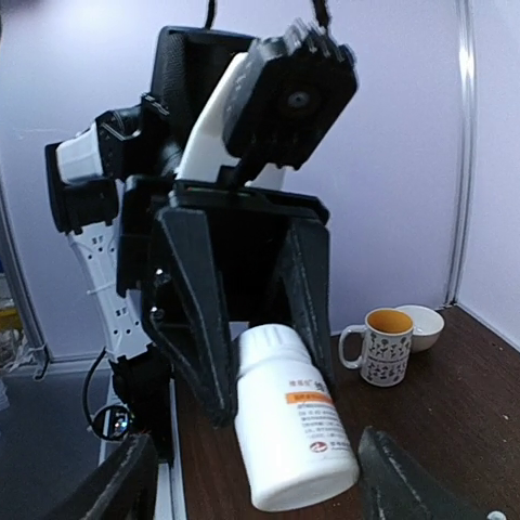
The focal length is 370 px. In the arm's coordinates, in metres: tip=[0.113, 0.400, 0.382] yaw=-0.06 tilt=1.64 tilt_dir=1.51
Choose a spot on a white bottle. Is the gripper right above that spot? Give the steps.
White bottle: pixel (300, 460)
Spot straight below the gripper: (257, 454)
Error right in the picture: about 0.011 m
Error up in the picture: about -0.005 m
Picture right, in the arm's axes = (cos(yaw), sin(yaw)) = (cos(-0.06), sin(-0.06)) = (0.998, -0.060)
Picture up, in the arm's axes = (-sin(yaw), cos(yaw)) = (0.060, 0.998)
Move = error right * picture right + error up * picture up = 0.011 * (0.998, -0.060) + (-0.005) * (0.060, 0.998) = (0.011, -0.006) m
New position = tip + move = (0.113, 0.400) + (0.011, -0.006) = (0.124, 0.394) m
Length of the move = sqrt(0.011^2 + (-0.006)^2) = 0.013 m
Lined up (within 0.02 m)? 0.013 < 0.02, so yes
